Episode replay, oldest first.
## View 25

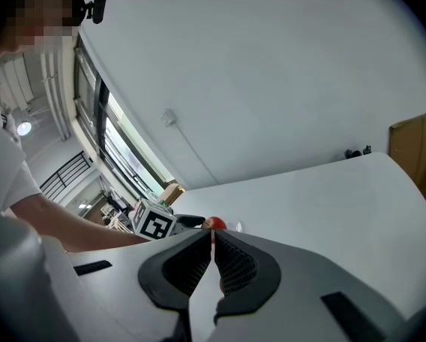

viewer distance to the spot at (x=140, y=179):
193 cm
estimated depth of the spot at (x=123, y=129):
132 cm
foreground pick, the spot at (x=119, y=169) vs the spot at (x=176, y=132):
the spot at (x=176, y=132)
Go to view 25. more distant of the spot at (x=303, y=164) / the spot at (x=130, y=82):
the spot at (x=130, y=82)
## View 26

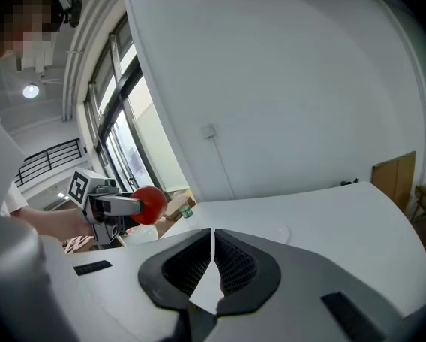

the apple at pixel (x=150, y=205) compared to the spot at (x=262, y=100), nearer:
the apple at pixel (x=150, y=205)
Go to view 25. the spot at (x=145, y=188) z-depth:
202 cm
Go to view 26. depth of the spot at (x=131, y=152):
157 cm
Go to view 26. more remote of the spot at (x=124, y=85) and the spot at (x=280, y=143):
the spot at (x=124, y=85)
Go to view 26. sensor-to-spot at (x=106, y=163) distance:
224 cm
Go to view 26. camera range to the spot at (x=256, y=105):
55 cm
